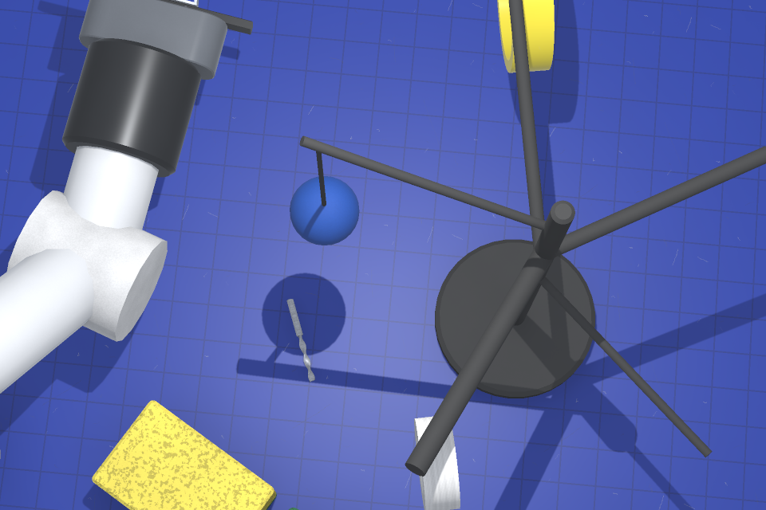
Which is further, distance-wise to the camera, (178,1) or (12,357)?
(178,1)

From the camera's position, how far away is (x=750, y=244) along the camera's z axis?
1.204 meters

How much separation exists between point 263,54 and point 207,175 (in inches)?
3.75

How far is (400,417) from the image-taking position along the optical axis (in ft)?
3.861

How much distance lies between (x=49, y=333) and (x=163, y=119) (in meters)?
0.154

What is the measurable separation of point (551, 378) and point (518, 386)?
0.91 inches

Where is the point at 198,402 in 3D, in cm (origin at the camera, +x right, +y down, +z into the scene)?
(-12.3, 9.9, 117.8)

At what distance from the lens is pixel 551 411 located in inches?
46.39

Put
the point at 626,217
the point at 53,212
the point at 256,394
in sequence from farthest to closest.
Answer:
the point at 256,394 → the point at 53,212 → the point at 626,217

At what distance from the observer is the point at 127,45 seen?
109.1 centimetres

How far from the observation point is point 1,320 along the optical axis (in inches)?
39.85

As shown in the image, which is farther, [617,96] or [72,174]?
[617,96]

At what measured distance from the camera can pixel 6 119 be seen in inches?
47.98

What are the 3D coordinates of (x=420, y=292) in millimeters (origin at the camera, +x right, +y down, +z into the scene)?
(25, 25, 1195)

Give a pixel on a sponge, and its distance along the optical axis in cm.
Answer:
(177, 469), 113.0 cm

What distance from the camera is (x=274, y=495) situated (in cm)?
114.8

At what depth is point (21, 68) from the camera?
1227 millimetres

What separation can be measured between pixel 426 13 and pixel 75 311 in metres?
0.347
